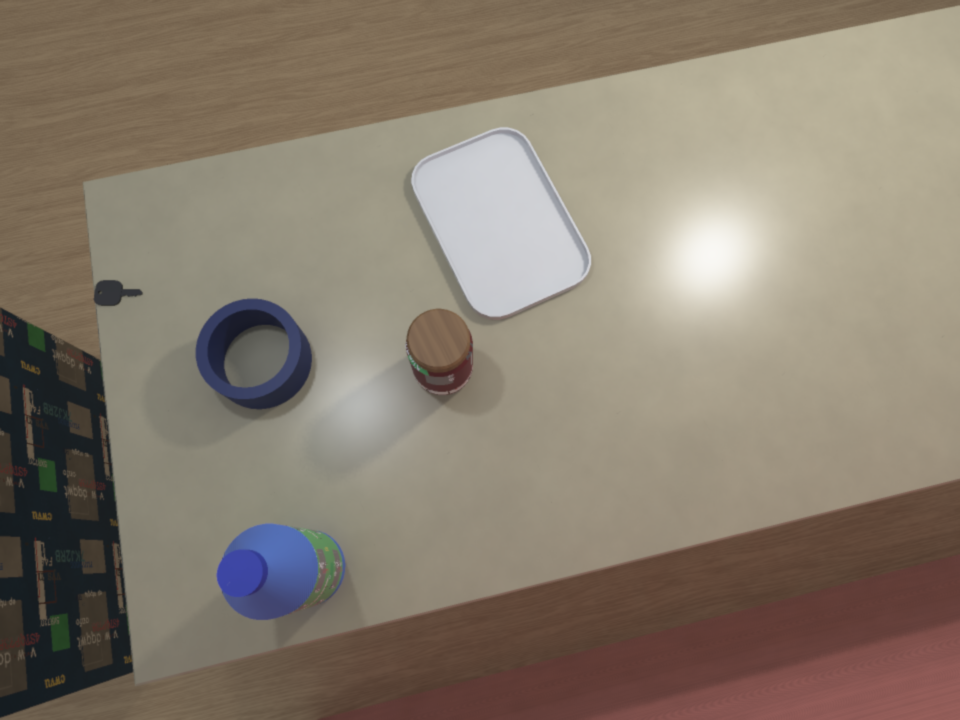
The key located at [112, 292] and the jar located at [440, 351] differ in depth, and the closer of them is the jar.
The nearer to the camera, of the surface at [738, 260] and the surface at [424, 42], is the surface at [738, 260].
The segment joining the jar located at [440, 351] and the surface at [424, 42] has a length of one thousand two hundred twenty millimetres.
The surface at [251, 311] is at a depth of six hundred ninety millimetres.
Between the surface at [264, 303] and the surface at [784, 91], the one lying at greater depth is the surface at [784, 91].
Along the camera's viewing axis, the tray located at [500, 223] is seven hundred fifty-nine millimetres out.
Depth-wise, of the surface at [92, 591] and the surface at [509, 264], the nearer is the surface at [509, 264].
